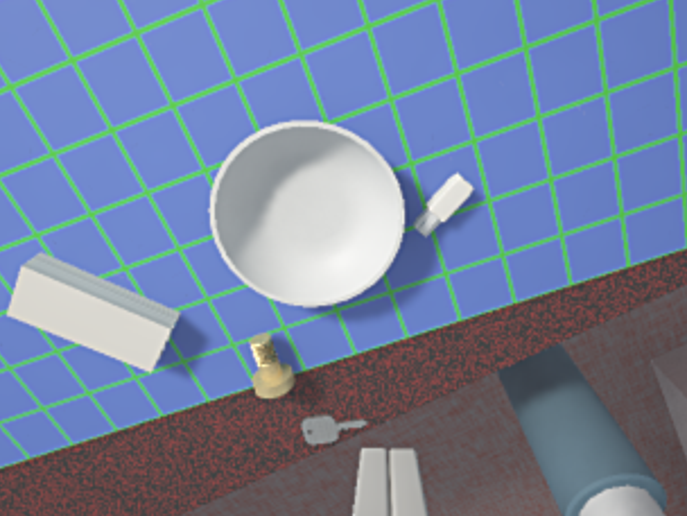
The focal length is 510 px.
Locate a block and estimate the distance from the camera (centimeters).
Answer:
(91, 311), 34.5 centimeters

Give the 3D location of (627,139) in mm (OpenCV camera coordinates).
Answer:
(182, -74, 323)

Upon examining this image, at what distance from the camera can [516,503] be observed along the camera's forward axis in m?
1.489

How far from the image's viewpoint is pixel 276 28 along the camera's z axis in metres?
0.299

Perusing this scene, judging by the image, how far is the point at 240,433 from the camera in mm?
419

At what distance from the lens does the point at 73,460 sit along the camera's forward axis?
0.430 m

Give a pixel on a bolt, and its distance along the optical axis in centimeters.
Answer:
(272, 372), 36.6 centimeters

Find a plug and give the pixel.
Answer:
(444, 204)

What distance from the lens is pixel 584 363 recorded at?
128.7 centimetres

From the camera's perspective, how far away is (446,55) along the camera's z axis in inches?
11.98

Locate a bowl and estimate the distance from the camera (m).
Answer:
(306,213), 0.338 m

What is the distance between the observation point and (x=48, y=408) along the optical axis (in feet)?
1.331

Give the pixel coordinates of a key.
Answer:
[326,428]

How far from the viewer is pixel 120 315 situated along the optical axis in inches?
13.62
